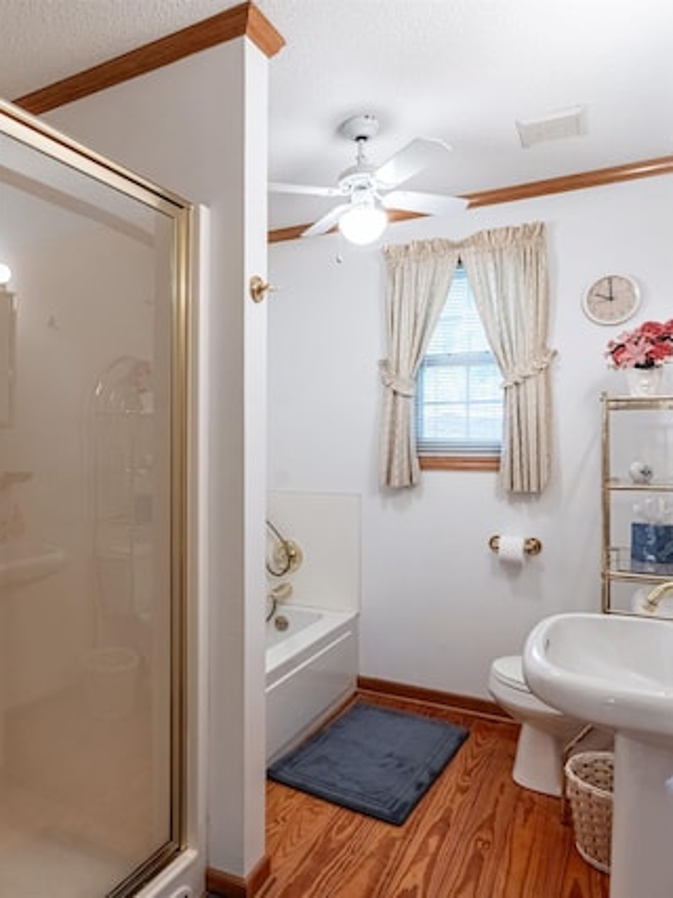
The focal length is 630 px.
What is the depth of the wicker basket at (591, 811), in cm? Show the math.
Endpoints: (593, 750), (593, 868)
Physical size ≈ 35.2 cm
Size in the image = 868 - 750 = 118 px
Distance = focal length × physical size / size in the image = 630 × 35.2 / 118 = 187.9 cm
